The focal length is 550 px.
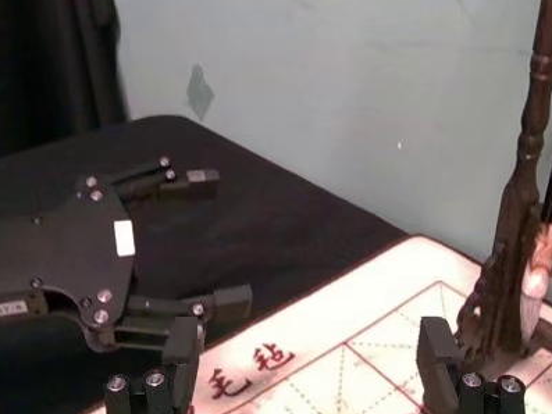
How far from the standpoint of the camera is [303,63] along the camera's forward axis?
1.790ft

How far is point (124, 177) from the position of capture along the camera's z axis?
289 millimetres

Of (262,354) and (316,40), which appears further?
(316,40)

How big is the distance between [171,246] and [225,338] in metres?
0.126

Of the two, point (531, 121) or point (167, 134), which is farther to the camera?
point (167, 134)

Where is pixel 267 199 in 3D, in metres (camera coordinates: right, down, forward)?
(-0.008, -0.008, 0.535)

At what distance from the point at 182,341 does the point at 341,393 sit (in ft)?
0.687

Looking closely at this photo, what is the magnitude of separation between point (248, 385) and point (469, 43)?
0.942 feet

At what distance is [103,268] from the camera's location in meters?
0.256

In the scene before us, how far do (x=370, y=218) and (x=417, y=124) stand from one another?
3.84 inches

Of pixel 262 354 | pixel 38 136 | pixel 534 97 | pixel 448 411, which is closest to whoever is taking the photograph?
pixel 448 411

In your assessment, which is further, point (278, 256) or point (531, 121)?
point (278, 256)

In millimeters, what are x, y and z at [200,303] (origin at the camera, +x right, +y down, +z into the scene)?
(-34, 44, 257)

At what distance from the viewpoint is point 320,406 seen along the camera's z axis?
0.338 m

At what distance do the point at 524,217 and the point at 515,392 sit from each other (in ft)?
0.542

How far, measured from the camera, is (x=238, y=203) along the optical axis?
1.751 feet

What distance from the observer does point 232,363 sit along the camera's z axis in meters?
0.367

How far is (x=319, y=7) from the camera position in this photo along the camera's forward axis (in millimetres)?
500

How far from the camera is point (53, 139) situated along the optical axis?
35.96 inches

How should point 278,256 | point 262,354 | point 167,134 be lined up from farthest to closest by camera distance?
point 167,134 > point 278,256 > point 262,354

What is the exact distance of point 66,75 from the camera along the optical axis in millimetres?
844

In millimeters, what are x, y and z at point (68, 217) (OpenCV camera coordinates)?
(-101, 5, 268)

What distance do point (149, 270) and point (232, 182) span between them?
0.486 feet
